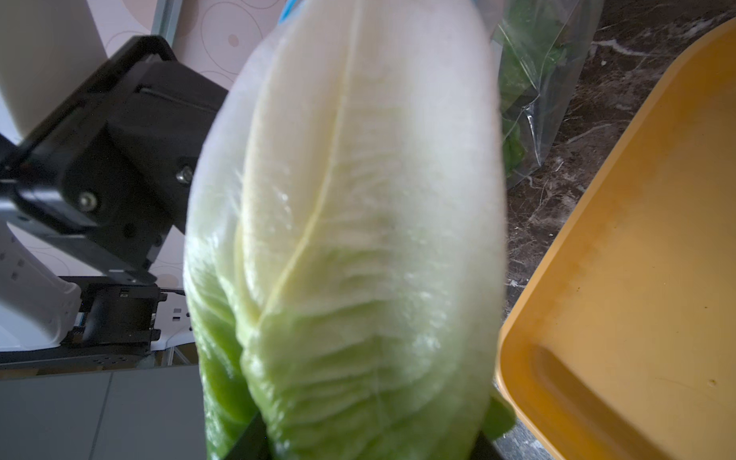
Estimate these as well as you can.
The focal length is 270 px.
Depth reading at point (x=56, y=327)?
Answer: 26.5 cm
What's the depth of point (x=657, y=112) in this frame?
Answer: 22.9 cm
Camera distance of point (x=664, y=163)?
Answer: 25.8 cm
